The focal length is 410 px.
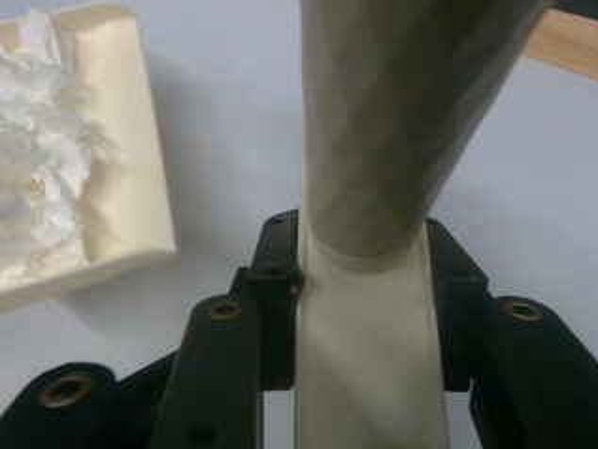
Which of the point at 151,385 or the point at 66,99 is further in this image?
the point at 66,99

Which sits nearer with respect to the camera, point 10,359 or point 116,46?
point 10,359

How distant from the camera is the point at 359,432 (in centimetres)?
6.8

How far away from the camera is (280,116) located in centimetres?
27.6

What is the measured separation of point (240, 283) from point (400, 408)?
0.128 feet

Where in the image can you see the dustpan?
[121, 140]

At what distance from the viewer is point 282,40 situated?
31.5 centimetres

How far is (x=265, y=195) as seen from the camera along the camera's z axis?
0.803 feet

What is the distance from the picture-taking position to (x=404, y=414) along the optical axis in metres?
0.07

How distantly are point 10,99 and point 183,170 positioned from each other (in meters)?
0.09

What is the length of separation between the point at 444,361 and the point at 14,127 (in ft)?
0.66

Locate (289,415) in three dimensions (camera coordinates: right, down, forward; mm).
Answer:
(-4, 86, 184)

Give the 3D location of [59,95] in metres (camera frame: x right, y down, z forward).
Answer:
(-0.121, -0.066, 0.209)

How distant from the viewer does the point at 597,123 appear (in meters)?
0.25

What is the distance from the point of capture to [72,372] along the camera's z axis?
63 mm

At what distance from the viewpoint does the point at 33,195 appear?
177mm

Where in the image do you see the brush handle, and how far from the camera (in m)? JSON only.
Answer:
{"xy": [391, 119], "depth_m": 0.049}
